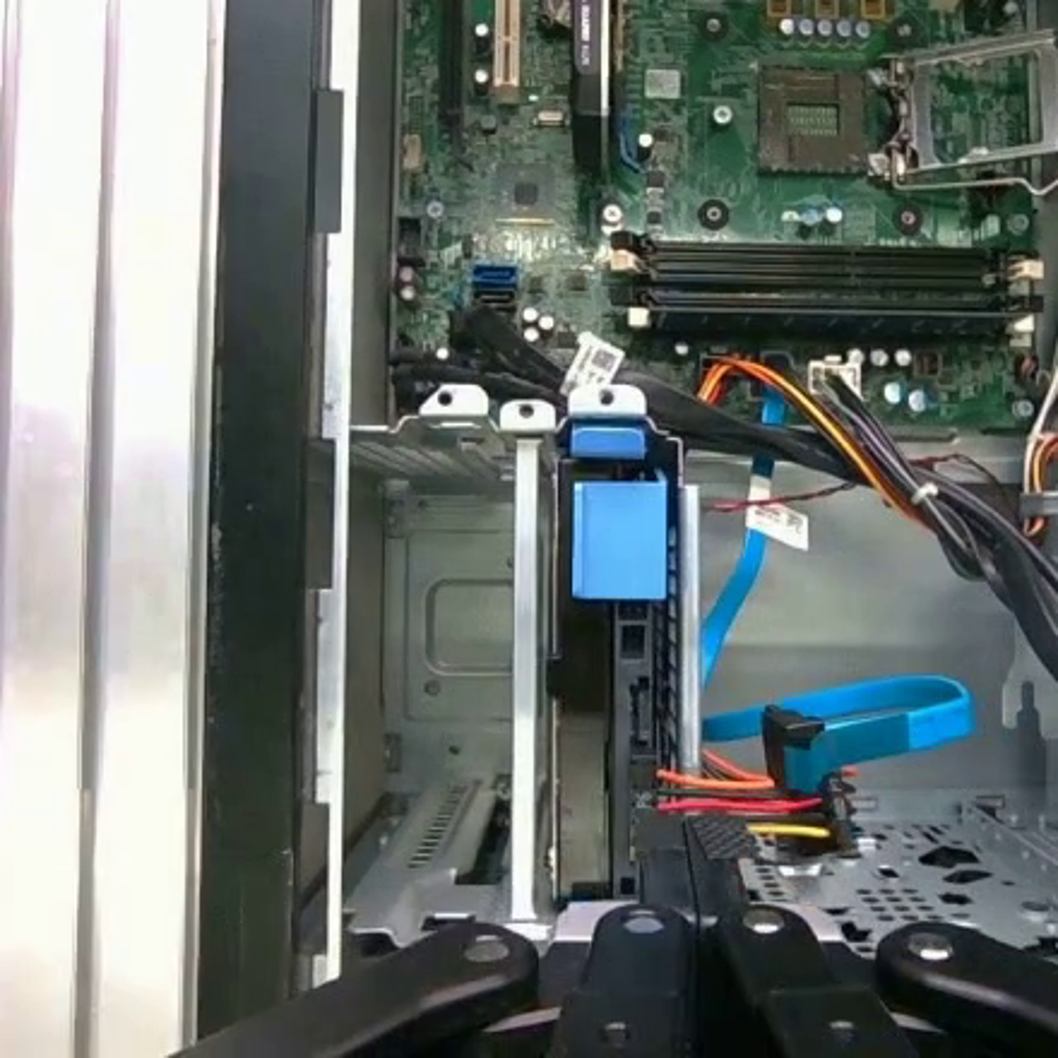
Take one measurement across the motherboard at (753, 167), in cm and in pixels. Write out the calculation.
Real span ≈ 22.1 cm
Endpoints: (400, 167), (984, 167)
Span in the image = 984 − 400 = 584 px
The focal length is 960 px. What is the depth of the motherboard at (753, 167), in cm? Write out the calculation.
Depth = focal length × real span / span in the image = 960 × 22.1 / 584 = 36.3 cm
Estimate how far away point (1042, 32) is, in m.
0.344
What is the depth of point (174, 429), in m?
0.366
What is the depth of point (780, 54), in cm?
36.6
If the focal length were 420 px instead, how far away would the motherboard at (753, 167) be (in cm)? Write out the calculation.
Depth = focal length × real span / span in the image = 420 × 22.1 / 584 = 15.9 cm
